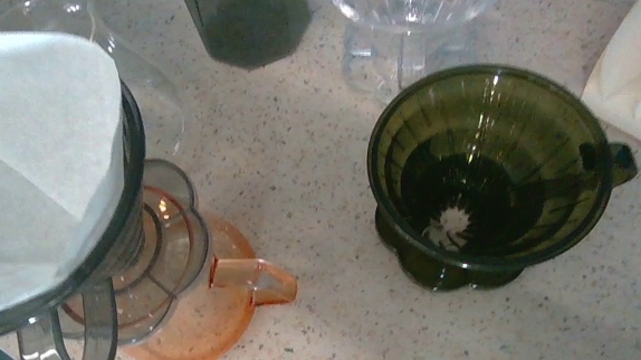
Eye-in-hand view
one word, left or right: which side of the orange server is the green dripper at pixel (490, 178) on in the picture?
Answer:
right
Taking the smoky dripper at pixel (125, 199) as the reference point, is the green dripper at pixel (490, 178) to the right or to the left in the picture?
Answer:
right
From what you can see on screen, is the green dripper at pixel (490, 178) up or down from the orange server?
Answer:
up
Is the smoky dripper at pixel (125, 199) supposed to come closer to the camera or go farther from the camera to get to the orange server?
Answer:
farther
